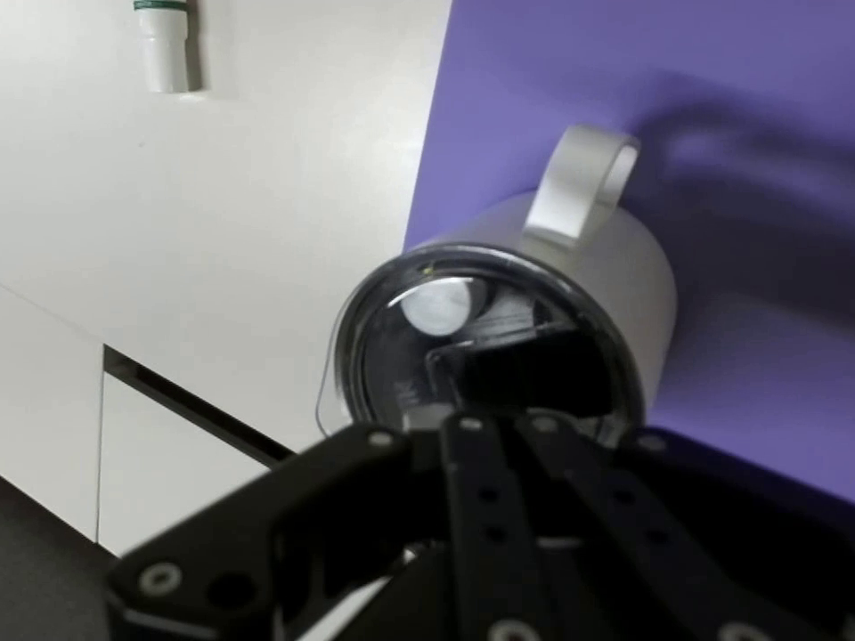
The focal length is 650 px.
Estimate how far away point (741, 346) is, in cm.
22.9
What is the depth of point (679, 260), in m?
0.230
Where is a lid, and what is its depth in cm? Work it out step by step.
Location: (471, 330)
Opposite edges: (332, 336), (625, 347)
Apparent size = √((625 - 332)² + (347 - 336)²) = 293 px
Actual size ≈ 7.4 cm
Depth = focal length · actual size / apparent size = 650 · 7.4 / 293 = 16.4 cm
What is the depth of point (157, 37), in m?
0.289
